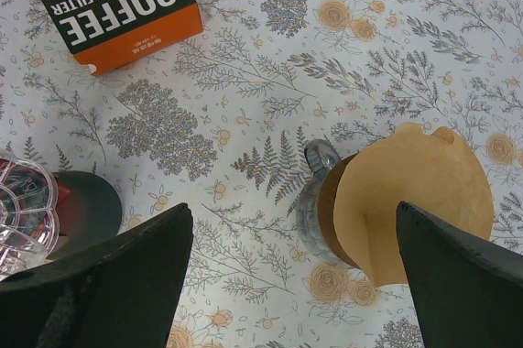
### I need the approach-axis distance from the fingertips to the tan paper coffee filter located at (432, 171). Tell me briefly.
About 64 millimeters, forward only.

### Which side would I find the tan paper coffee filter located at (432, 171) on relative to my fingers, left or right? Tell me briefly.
Right.

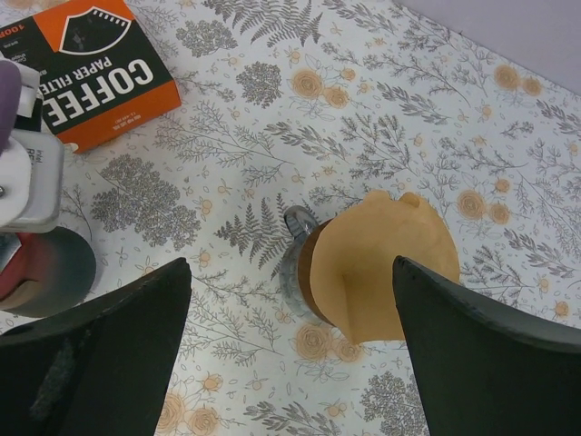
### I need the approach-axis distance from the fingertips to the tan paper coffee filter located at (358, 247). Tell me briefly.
About 62 millimeters, forward only.

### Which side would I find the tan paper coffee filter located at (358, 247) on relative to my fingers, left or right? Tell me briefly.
Right.

